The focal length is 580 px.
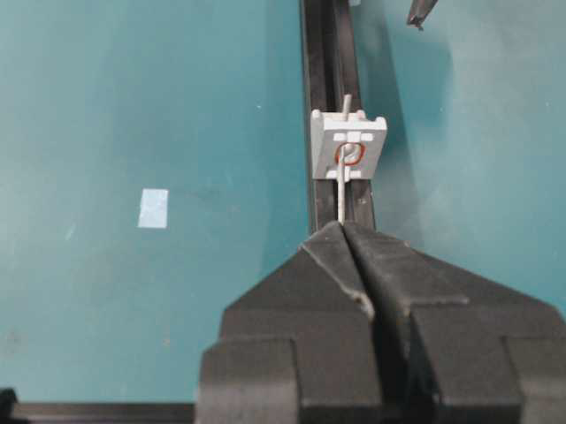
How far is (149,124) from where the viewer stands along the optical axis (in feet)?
0.829

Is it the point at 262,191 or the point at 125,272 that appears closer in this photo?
the point at 125,272

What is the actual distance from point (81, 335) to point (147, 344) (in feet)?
0.077

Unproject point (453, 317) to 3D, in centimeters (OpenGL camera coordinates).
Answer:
(2.5, -1.4, -8.2)

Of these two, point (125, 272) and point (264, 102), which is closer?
point (125, 272)

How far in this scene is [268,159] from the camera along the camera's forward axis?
0.806 ft

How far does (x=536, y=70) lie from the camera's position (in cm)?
27.9

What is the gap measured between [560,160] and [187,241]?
0.165m

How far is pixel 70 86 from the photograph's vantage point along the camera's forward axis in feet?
0.860

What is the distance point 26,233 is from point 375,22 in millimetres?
194

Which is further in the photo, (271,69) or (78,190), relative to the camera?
(271,69)

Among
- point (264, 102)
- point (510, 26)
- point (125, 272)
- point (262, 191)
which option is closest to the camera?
point (125, 272)

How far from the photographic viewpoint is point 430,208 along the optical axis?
236 mm

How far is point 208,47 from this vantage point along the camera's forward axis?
0.915 feet

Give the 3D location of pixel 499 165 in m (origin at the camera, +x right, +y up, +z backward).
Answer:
(0.095, 0.024, -0.249)

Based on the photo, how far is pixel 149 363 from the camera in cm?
19.9

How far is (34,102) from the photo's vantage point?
10.09 inches

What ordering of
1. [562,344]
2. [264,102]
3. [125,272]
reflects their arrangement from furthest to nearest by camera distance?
1. [264,102]
2. [125,272]
3. [562,344]

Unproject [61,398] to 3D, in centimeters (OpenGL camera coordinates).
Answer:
(-7.3, -6.0, -19.2)

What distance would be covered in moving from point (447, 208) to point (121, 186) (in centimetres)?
13.4

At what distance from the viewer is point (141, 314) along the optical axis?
0.208 m
